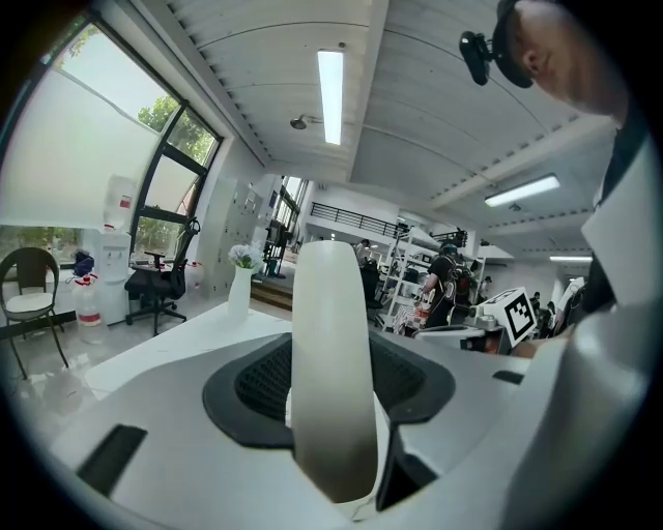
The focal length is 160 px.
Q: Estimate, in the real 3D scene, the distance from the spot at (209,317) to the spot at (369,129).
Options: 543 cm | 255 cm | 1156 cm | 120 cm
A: 255 cm
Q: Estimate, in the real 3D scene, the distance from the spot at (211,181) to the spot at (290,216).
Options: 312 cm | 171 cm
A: 312 cm
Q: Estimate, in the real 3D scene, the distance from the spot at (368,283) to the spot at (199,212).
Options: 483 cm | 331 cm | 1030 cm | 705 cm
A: 331 cm
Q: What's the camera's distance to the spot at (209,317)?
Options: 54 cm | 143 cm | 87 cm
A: 54 cm
